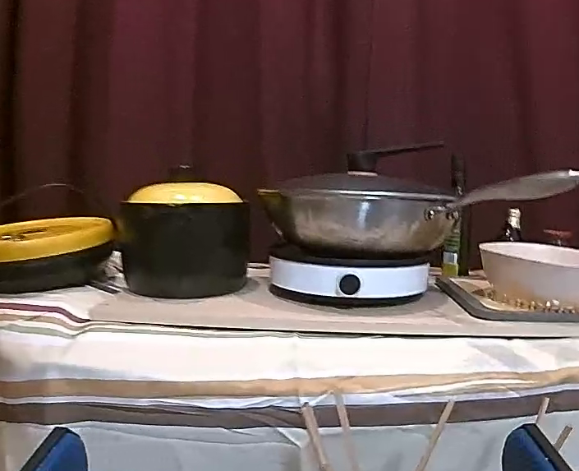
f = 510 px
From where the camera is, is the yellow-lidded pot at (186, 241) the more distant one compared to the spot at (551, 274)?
Yes.

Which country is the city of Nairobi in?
Nairobi is in Kenya.

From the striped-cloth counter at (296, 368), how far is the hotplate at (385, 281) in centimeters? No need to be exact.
18 cm.

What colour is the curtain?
The curtain is dark red.

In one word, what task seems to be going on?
Cooking

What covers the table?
A striped cloth

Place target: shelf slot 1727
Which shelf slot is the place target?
Slot 1727

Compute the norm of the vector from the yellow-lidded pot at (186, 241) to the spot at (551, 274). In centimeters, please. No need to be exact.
52 cm.

